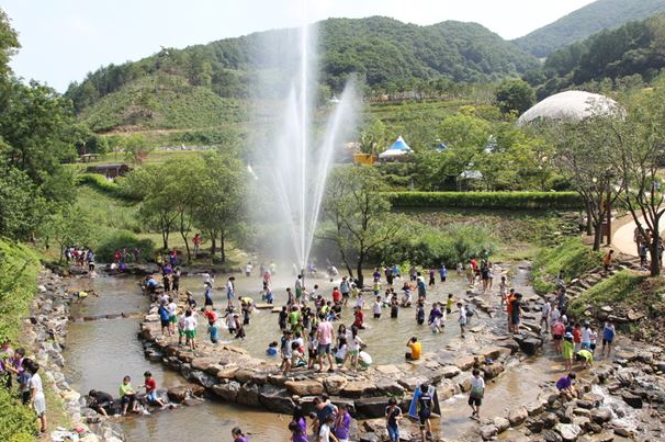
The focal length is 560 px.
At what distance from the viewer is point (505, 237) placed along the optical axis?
39150 mm

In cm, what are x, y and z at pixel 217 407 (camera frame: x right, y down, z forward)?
(-306, 497, 1500)

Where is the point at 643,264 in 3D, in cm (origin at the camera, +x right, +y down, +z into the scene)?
(1270, 179, 2285)

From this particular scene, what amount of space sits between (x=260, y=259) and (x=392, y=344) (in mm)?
18668

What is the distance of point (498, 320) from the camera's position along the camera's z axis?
22471mm

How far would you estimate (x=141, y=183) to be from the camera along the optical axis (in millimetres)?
39223

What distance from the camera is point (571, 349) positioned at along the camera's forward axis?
1706 cm

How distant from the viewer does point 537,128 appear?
53645mm

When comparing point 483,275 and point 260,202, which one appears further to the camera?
point 260,202

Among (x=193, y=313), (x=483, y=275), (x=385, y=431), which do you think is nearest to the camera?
(x=385, y=431)

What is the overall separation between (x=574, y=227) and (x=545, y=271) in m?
9.73

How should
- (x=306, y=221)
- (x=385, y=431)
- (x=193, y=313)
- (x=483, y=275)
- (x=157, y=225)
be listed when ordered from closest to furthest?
(x=385, y=431)
(x=193, y=313)
(x=483, y=275)
(x=306, y=221)
(x=157, y=225)

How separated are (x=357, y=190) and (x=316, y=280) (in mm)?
5357

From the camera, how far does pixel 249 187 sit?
35382mm

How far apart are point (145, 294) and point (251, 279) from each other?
581 cm

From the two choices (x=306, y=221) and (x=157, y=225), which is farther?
(x=157, y=225)

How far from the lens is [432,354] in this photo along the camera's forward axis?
57.3 ft

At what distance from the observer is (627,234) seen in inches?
1180

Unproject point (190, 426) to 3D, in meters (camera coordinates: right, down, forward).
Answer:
(-3.50, 5.06, 13.87)

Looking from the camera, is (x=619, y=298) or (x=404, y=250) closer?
(x=619, y=298)

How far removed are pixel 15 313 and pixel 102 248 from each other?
21.1m

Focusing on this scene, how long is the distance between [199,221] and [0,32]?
50.4ft

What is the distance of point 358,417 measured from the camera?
1399 centimetres
